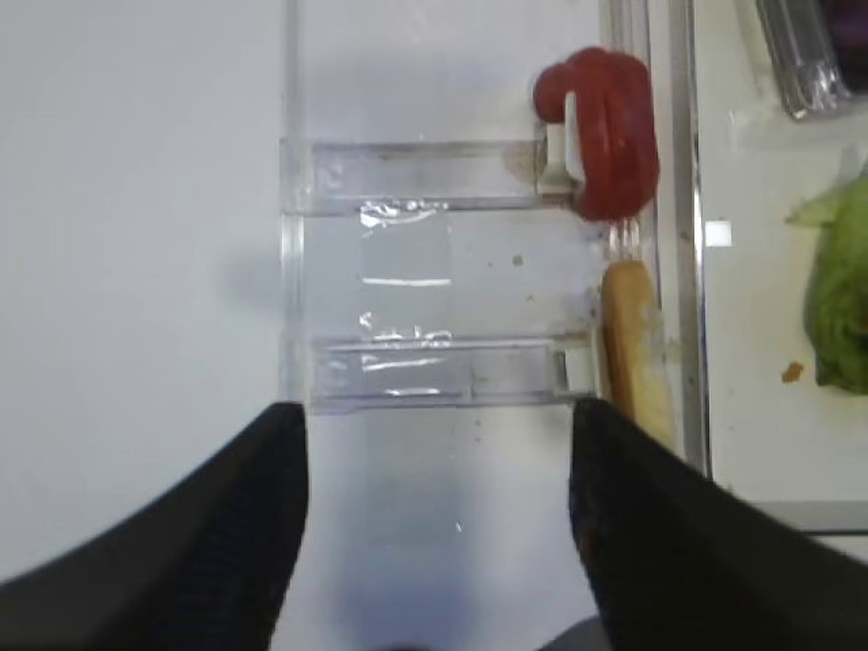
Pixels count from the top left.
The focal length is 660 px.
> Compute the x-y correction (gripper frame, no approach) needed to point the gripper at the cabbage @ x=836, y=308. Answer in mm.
right: 186 millimetres and down: 49 millimetres
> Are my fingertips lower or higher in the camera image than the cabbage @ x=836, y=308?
lower
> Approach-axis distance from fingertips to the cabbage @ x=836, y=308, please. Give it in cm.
18.1 centimetres
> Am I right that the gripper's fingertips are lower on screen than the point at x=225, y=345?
yes
